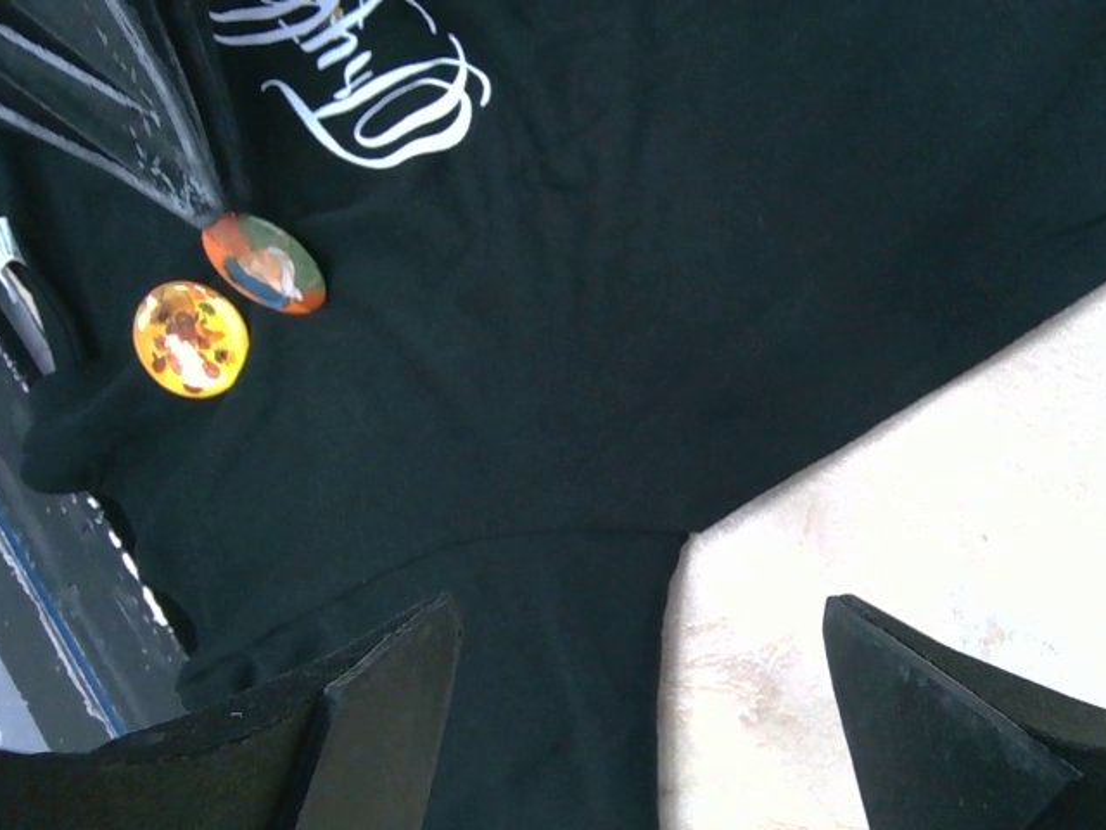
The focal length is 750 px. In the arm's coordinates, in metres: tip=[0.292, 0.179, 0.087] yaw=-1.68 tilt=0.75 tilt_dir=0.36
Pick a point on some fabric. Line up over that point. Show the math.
Fabric: at (657, 217)
Spot straight below the gripper: (748, 527)
Gap right in the picture ≈ -0.023 m
Gap up in the picture ≈ 0.089 m
Picture right, in the arm's axes = (cos(yaw), sin(yaw)) = (cos(-1.68), sin(-1.68)) = (-0.109, -0.994)
Picture up, in the arm's axes = (-sin(yaw), cos(yaw)) = (0.994, -0.109)
Move = gap right · picture right + gap up · picture up = -0.023 · (-0.109, -0.994) + 0.089 · (0.994, -0.109) = (0.091, 0.013) m
Goal = tip + move = (0.292, 0.179) + (0.091, 0.013) = (0.383, 0.192) m
Length of the move = √(0.091² + 0.013²) = 0.092 m
Already lined up (within 0.02 m)? 0.092 ≥ 0.02, so no
